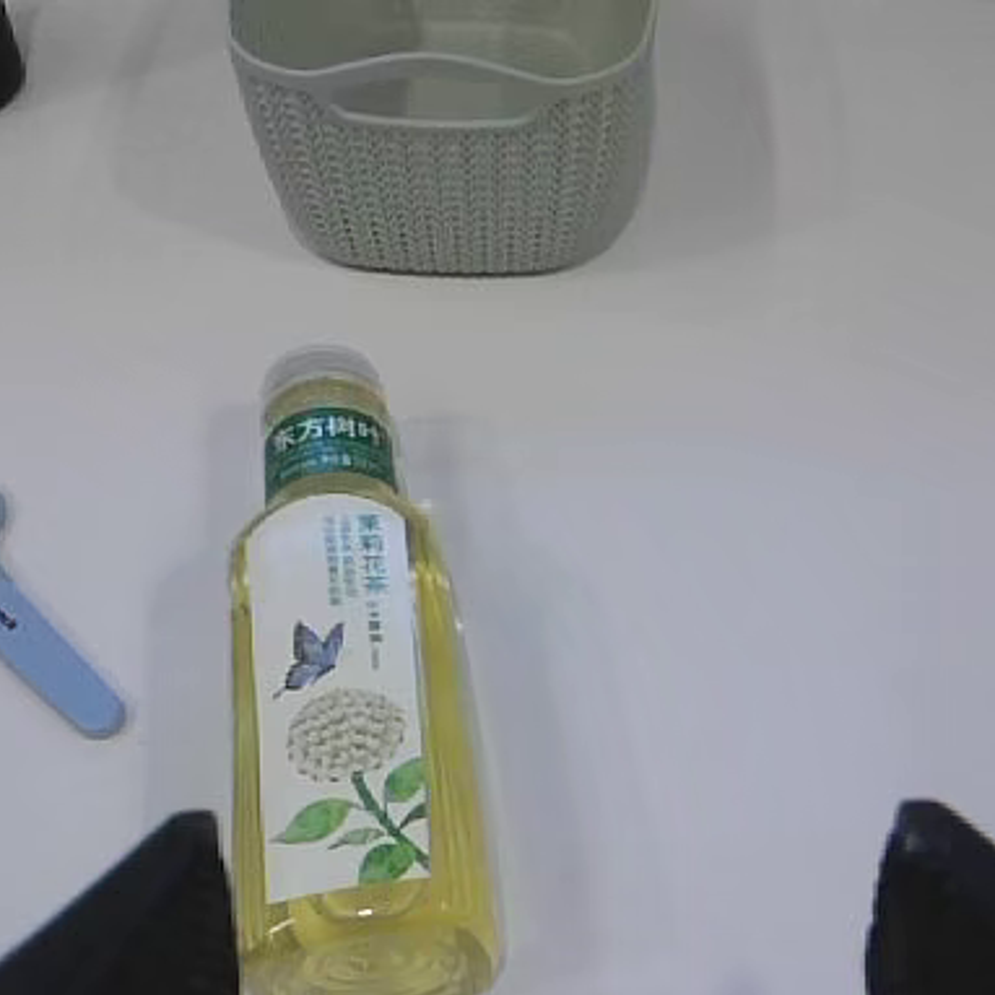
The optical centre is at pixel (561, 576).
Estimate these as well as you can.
The bottle's position minus the fingertip position, in camera axes x right, y down, z forward, units of centimetres: what is it?
(-4.9, 0.9, 19.2)
